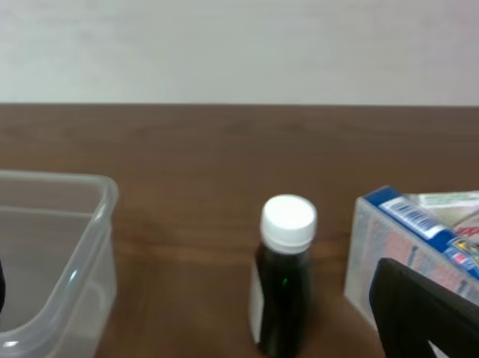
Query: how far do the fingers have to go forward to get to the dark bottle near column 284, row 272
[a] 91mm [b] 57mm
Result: a
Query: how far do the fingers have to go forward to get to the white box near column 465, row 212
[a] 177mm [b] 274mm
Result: a
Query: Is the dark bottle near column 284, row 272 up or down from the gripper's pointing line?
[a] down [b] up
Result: a
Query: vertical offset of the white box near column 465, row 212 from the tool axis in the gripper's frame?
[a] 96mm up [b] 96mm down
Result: b
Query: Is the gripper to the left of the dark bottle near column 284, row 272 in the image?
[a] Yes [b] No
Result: a
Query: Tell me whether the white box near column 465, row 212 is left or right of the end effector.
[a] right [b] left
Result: a
